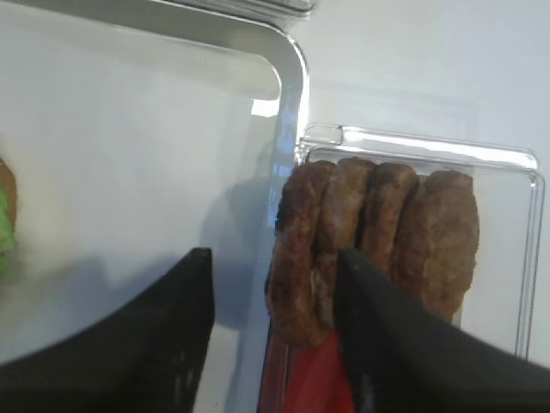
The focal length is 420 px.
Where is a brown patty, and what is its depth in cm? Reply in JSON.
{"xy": [289, 294], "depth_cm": 16.9}
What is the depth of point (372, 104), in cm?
26.2
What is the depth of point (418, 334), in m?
0.073
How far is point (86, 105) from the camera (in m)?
0.231
